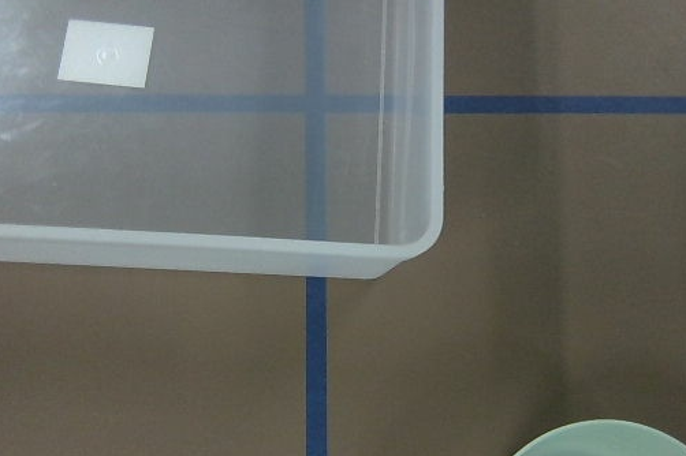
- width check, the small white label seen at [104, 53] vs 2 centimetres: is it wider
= yes
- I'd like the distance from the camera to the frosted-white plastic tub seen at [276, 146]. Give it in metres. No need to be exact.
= 0.32
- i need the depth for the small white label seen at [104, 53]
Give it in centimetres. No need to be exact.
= 33
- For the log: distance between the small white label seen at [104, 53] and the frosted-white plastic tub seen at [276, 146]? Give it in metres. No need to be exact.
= 0.10
